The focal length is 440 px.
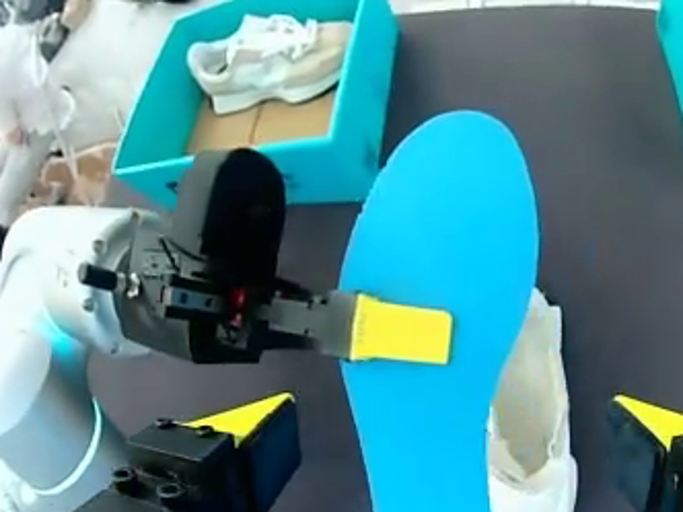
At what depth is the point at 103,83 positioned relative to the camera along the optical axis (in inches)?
98.62

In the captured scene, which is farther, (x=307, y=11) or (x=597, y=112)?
(x=307, y=11)

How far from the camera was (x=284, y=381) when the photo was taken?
52.5 centimetres

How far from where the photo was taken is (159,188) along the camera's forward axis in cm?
58.7

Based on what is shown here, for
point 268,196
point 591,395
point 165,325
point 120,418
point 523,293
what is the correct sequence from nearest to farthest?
point 523,293 → point 165,325 → point 268,196 → point 591,395 → point 120,418

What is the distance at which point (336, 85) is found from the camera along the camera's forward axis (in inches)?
24.10

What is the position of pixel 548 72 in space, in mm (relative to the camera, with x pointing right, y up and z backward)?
(269, 253, -501)

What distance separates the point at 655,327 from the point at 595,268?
97 mm

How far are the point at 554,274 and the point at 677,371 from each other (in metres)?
0.18

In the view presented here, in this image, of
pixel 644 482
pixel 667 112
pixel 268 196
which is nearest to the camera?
pixel 644 482

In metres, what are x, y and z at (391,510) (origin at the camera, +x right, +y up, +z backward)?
(0.018, -0.126, -0.188)

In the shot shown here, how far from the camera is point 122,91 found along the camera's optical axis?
7.691 feet

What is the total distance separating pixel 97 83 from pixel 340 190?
2.91 m

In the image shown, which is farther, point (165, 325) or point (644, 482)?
point (165, 325)

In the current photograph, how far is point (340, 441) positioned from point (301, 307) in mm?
351

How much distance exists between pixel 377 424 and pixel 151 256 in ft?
0.46

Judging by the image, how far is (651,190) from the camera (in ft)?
1.34

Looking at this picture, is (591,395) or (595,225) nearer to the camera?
(591,395)

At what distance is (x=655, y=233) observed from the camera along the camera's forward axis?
395 mm

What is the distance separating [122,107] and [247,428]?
2.73 m

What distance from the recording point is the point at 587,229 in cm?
42.9

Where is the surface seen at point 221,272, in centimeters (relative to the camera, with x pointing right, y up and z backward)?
(-5.8, -0.8, -20.2)

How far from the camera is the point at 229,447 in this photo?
0.08 m
